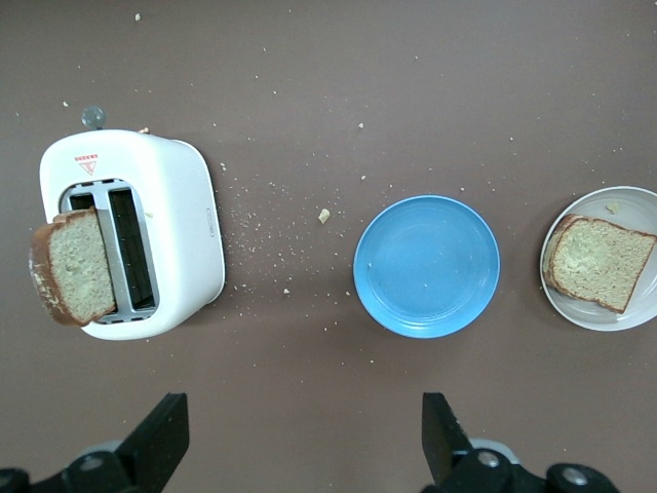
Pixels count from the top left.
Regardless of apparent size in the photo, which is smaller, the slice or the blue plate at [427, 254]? The slice.
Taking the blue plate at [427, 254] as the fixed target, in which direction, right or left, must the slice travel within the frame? Right.
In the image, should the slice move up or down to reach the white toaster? Up.
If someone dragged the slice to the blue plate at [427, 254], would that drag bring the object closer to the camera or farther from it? Farther.
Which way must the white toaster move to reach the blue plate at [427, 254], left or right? Right.
